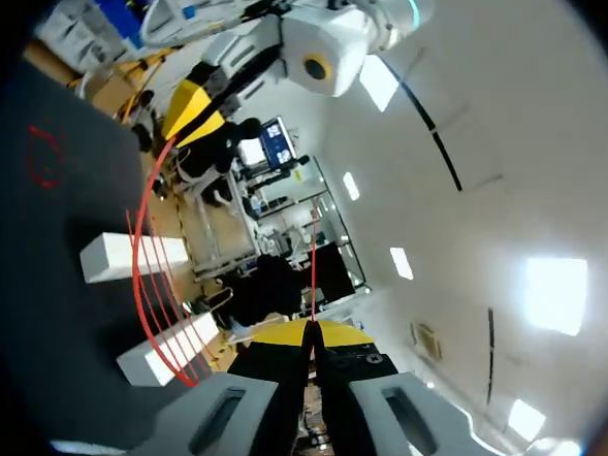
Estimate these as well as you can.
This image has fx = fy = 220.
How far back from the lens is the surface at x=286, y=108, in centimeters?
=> About 345cm from the camera.
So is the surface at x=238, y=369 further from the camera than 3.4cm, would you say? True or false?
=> True
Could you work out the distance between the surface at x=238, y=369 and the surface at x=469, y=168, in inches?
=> Looks like 79in.
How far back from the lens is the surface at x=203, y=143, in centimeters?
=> Roughly 161cm.
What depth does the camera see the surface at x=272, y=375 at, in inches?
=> Roughly 2in from the viewpoint.
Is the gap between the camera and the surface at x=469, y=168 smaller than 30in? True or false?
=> False
